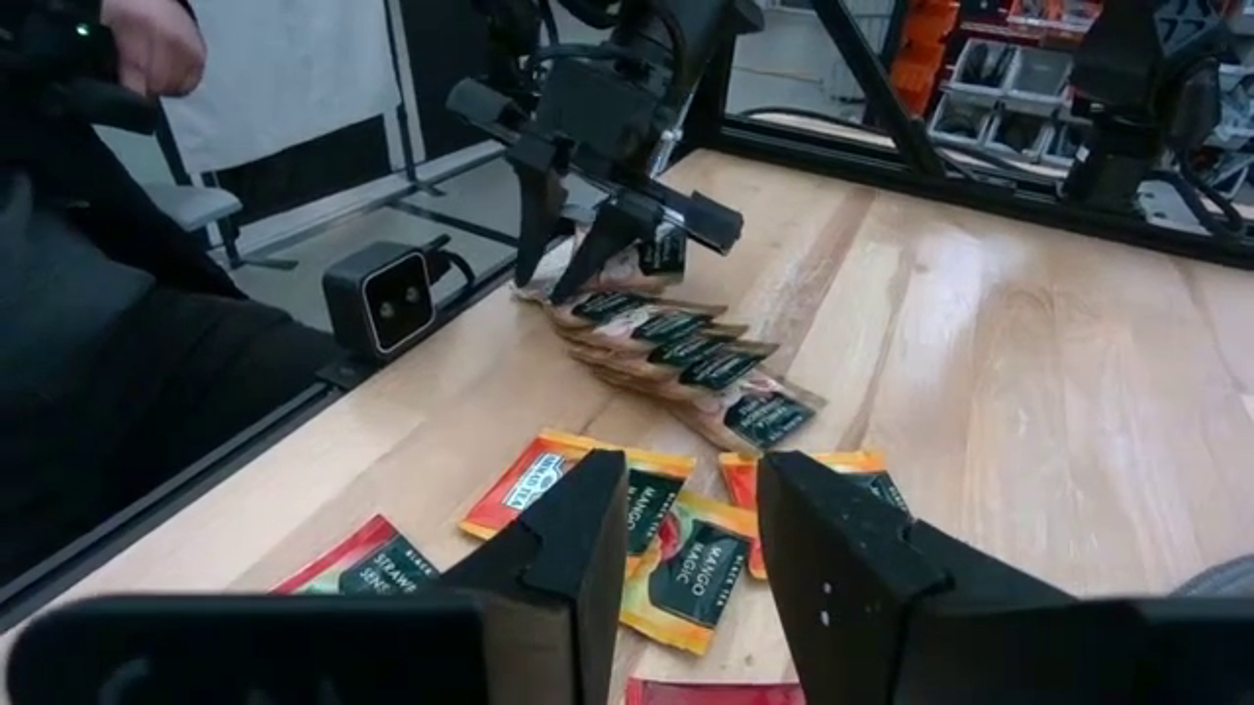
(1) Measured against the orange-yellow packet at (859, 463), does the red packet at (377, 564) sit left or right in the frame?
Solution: left
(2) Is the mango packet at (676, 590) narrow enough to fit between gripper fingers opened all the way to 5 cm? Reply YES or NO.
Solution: YES
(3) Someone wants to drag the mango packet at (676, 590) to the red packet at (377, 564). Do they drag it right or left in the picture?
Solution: left
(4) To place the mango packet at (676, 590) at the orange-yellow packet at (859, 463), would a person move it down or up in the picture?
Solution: up
